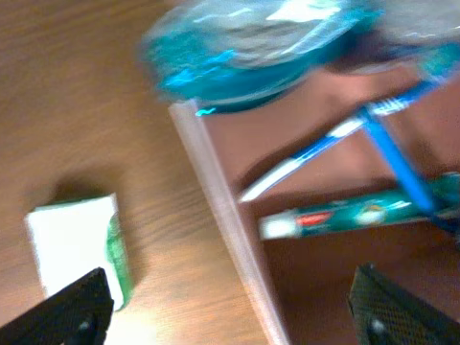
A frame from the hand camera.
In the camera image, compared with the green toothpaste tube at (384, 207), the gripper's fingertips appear lower.
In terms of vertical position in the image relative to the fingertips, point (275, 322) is further down.
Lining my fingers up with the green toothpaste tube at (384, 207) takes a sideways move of 10.8 cm right.
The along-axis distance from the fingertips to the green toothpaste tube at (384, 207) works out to 11.8 cm.
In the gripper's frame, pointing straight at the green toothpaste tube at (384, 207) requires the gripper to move down.
